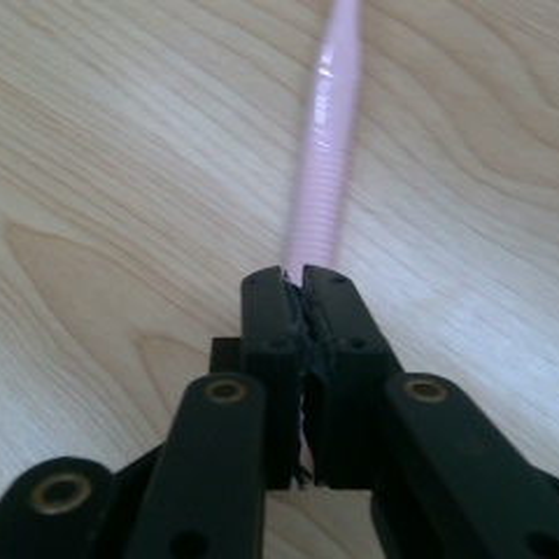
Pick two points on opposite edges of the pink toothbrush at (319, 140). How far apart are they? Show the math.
Physical span ~ 1.2 cm
Edge pixels: (304, 138), (348, 145)
Apparent span = sqrt((348 - 304)**2 + (145 - 138)**2) = 45 px
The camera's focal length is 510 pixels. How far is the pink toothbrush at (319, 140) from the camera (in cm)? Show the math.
Distance from the camera = focal length * physical span / apparent span = 510 * 1.2 / 45 = 13.6 cm
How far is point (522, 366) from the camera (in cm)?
12.3
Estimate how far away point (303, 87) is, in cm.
14.9
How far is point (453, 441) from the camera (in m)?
0.061
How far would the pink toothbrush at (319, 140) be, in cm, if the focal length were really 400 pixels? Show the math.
Distance from the camera = focal length * physical span / apparent span = 400 * 1.2 / 45 = 10.7 cm
